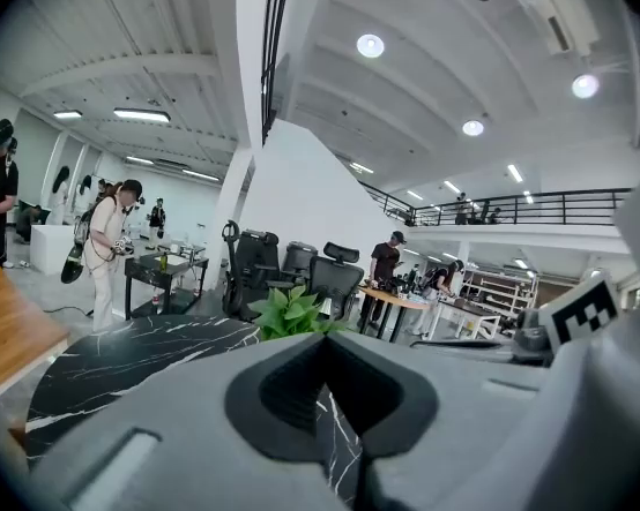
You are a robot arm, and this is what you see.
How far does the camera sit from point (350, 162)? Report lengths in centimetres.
Approximately 788.0 cm.
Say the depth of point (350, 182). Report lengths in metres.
Approximately 3.945 m.
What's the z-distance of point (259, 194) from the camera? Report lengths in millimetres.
Approximately 3355 mm.
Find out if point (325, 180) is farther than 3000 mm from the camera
Yep.
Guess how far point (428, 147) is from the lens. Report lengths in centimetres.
Approximately 513.0 cm.
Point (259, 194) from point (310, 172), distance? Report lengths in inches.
Approximately 47.7 in.
